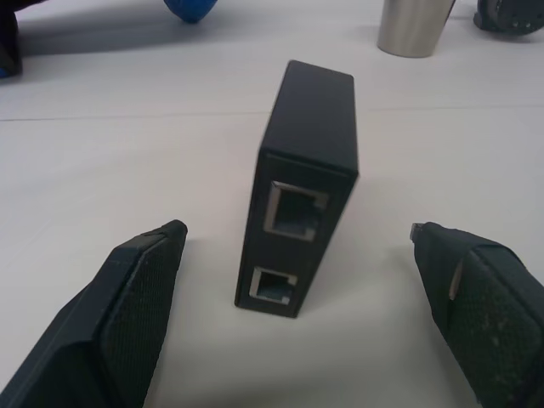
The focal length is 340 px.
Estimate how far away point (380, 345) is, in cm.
9.2
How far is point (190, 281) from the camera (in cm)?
10.4
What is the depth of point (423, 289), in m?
0.103
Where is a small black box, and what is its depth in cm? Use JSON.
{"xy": [298, 192], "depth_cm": 6.9}
